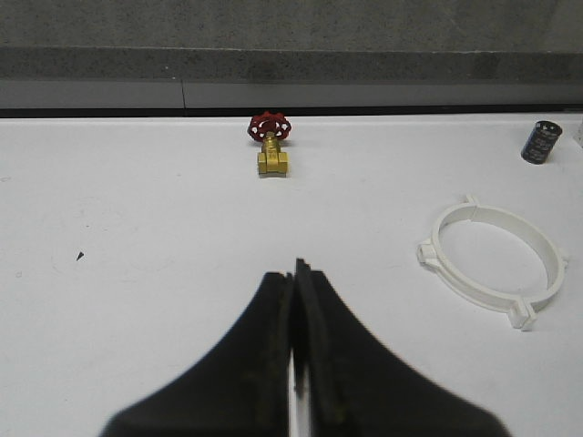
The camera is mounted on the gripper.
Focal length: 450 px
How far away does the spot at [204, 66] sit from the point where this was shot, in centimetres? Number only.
54.5
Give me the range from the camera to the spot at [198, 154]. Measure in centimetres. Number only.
53.9
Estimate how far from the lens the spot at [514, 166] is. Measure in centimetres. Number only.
55.2
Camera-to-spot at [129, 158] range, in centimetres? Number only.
52.7
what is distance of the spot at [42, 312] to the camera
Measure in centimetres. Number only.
37.6
